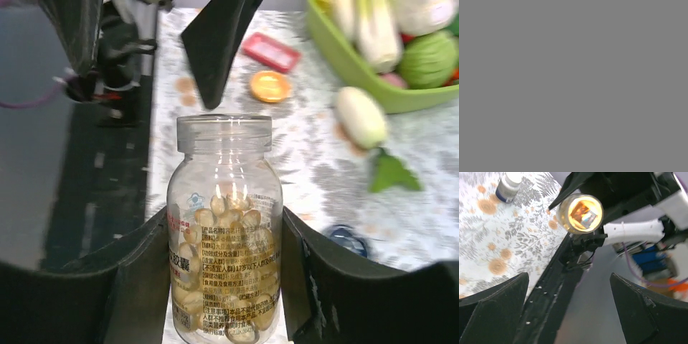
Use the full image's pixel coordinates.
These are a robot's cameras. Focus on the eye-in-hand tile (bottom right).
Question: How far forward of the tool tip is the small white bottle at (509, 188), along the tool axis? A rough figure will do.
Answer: about 30 centimeters

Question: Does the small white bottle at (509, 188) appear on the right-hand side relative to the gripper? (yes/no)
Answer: no

